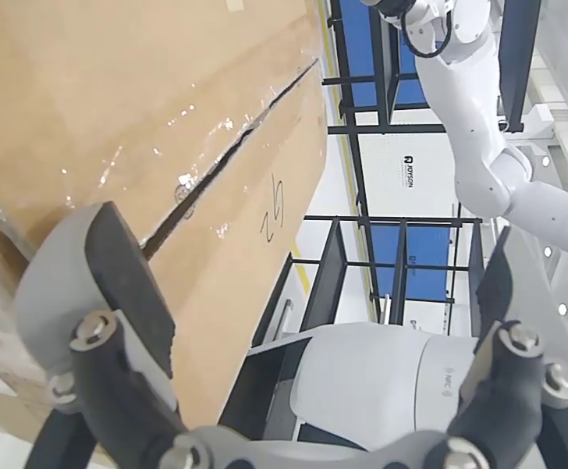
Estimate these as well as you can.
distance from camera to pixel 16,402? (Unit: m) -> Estimated at 0.170 meters.
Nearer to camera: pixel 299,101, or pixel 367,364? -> Pixel 299,101 is closer to the camera.
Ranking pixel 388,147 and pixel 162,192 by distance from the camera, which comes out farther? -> Pixel 388,147.
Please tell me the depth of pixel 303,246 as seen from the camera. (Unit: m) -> Depth: 2.523 meters.
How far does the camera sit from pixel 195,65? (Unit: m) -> 0.160 meters or so.
